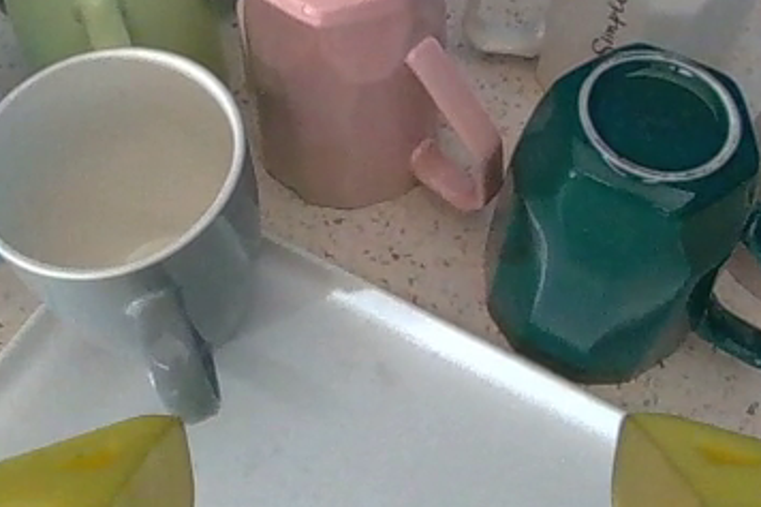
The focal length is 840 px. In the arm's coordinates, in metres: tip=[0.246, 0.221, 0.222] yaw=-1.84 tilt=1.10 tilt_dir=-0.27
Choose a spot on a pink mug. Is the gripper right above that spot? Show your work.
Pink mug: pixel (355, 80)
Spot straight below the gripper: below the image
Offset right in the image ≈ -0.013 m
Offset up in the image ≈ 0.165 m
Image right, in the arm's axes = (cos(yaw), sin(yaw)) = (cos(-1.84), sin(-1.84)) = (-0.266, -0.964)
Image up, in the arm's axes = (-sin(yaw), cos(yaw)) = (0.964, -0.266)
Move = offset right · image right + offset up · image up = -0.013 · (-0.266, -0.964) + 0.165 · (0.964, -0.266) = (0.163, -0.031) m
Goal = tip + move = (0.246, 0.221) + (0.163, -0.031) = (0.409, 0.190) m
Distance to move = √(0.163² + (-0.031)²) = 0.166 m
Lined up (within 0.02 m)? 0.166 ≥ 0.02, so no
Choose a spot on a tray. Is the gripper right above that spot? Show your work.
Tray: pixel (402, 482)
Spot straight below the gripper: below the image
Offset right in the image ≈ 0.002 m
Offset up in the image ≈ 0.052 m
Image right, in the arm's axes = (cos(yaw), sin(yaw)) = (cos(-1.84), sin(-1.84)) = (-0.266, -0.964)
Image up, in the arm's axes = (-sin(yaw), cos(yaw)) = (0.964, -0.266)
Move = offset right · image right + offset up · image up = 0.002 · (-0.266, -0.964) + 0.052 · (0.964, -0.266) = (0.050, -0.016) m
Goal = tip + move = (0.246, 0.221) + (0.050, -0.016) = (0.296, 0.205) m
Distance to move = √(0.050² + (-0.016)²) = 0.052 m
Lined up (within 0.02 m)? 0.052 ≥ 0.02, so no
